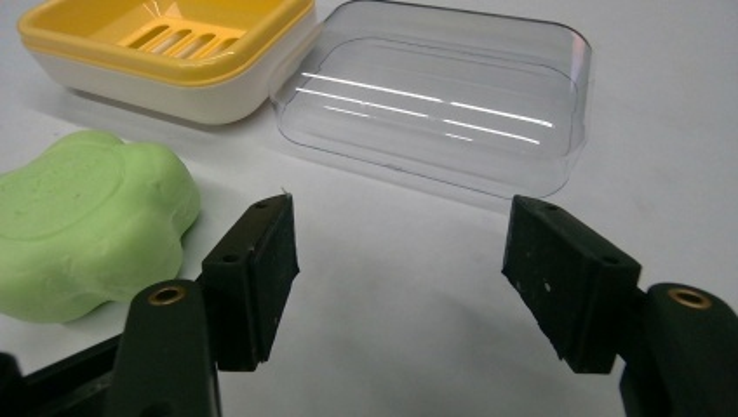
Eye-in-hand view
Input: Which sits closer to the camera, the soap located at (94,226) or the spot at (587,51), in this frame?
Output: the soap located at (94,226)
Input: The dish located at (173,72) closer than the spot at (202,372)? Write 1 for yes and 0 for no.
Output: 0
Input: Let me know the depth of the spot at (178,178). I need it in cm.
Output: 12.5 cm
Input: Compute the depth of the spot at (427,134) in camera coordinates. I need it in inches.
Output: 6.6 in
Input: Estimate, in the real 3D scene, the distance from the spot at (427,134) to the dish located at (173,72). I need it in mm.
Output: 108 mm
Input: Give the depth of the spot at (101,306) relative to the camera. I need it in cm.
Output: 12.5 cm
